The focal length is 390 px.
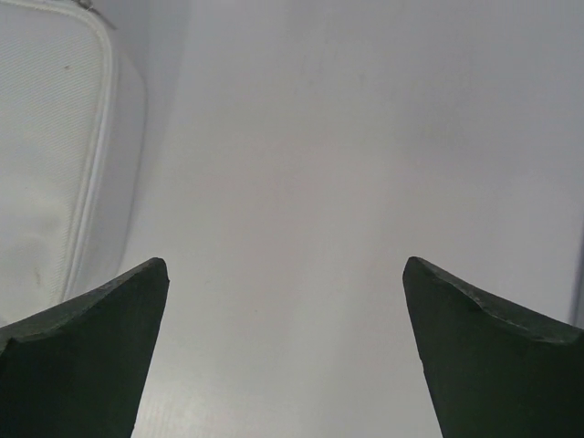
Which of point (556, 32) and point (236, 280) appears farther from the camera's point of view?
point (556, 32)

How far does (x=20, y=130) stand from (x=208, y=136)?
141 mm

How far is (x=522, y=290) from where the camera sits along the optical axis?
37.2 centimetres

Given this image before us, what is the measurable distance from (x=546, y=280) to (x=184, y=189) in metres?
0.35

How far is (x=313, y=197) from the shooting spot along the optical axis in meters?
0.35

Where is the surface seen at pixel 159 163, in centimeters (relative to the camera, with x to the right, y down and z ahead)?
(-11.5, -4.8, 33.7)

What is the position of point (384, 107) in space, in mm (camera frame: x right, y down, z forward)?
(86, -104, 364)

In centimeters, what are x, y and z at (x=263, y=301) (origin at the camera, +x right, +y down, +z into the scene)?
(-2.5, 7.2, 34.2)

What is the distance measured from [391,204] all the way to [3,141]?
29.7cm

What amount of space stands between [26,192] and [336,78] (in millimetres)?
263

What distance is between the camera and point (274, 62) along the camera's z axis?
354mm

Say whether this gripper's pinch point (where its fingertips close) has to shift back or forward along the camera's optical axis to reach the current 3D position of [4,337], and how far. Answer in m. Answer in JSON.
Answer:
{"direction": "back", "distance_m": 0.073}

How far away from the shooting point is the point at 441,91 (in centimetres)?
37.2

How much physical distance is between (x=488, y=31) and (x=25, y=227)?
16.84 inches

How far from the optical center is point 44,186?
0.24 m

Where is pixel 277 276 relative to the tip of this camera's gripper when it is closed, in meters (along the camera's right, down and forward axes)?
(-0.010, 0.033, 0.195)

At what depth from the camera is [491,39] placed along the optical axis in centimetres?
38.1

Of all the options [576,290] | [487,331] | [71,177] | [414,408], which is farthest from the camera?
[576,290]

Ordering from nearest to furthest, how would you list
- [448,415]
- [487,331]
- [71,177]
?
1. [487,331]
2. [448,415]
3. [71,177]

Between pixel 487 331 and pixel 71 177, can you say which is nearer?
pixel 487 331

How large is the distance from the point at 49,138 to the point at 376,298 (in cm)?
28.2

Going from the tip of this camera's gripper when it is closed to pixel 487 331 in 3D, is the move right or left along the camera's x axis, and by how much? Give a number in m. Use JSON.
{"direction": "right", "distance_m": 0.046}

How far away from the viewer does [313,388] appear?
34.3cm

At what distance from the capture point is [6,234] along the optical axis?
238mm

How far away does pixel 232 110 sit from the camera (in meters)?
0.35

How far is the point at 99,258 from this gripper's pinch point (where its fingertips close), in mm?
189

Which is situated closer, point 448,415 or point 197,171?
point 448,415
